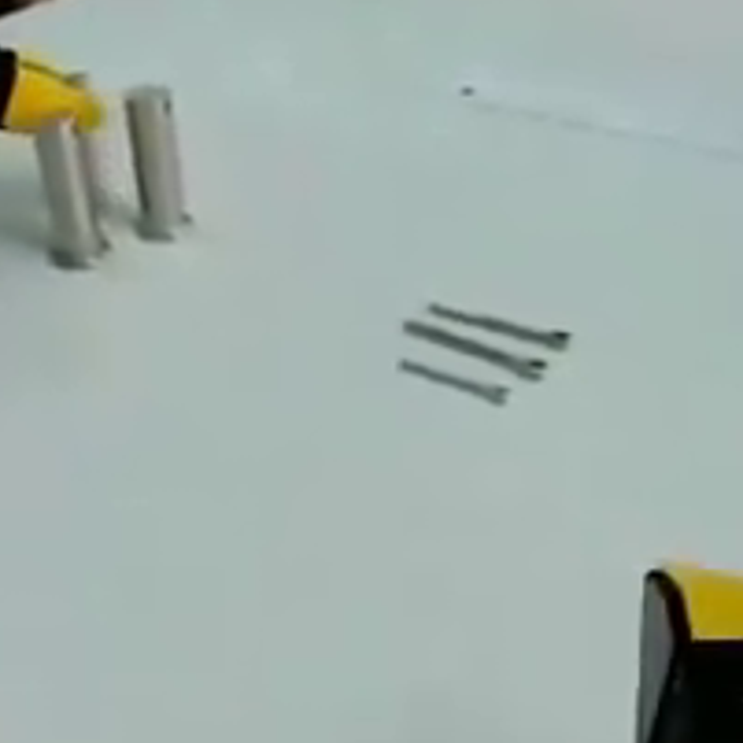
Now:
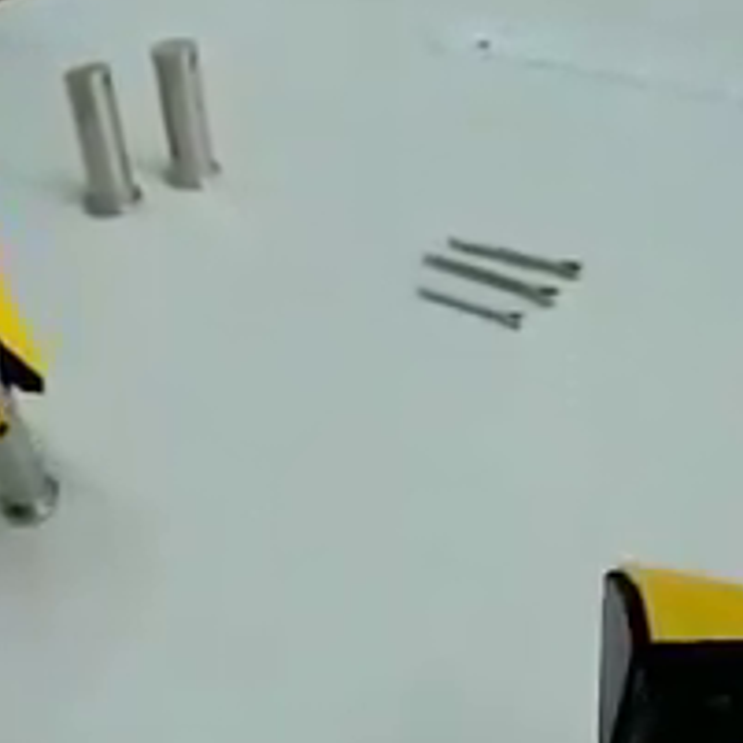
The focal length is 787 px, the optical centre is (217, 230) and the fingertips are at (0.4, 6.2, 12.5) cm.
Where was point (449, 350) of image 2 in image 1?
[432, 422]
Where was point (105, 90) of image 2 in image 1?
[73, 136]
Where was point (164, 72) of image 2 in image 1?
[136, 118]
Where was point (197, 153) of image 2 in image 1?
[169, 205]
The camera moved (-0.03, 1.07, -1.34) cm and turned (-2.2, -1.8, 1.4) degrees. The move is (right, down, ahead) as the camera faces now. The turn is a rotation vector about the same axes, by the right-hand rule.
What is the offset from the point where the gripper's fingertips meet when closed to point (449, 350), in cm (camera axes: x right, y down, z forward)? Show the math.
Match in image 1: (432, 422)
Lens distortion: too large to triangulate
Estimated depth ≈ 24.5 cm
Right of the camera ≈ 7.5 cm
Down from the camera ≈ 3.9 cm
From the fingertips = (right, down, depth) − fingertips = (7.5, 3.9, 24.5) − (0.4, 6.2, 12.5) = (7.1, -2.3, 12.0) cm
Would closing now pinch that exact spot? no
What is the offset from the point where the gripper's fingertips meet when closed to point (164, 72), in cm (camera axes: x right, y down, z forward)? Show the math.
Match in image 1: (136, 118)
Lens distortion: too large to triangulate
Estimated depth ≈ 33.2 cm
Right of the camera = (x − centre x) × depth / focal length = (164 − 217) × 33.2 / 787 = -2.2 cm
Down from the camera = (y − centre y) × depth / focal length = (72 − 230) × 33.2 / 787 = -6.7 cm
From the fingertips = (right, down, depth) − fingertips = (-2.2, -6.7, 33.2) − (0.4, 6.2, 12.5) = (-2.6, -12.9, 20.7) cm
Would closing now pinch that exact spot? no
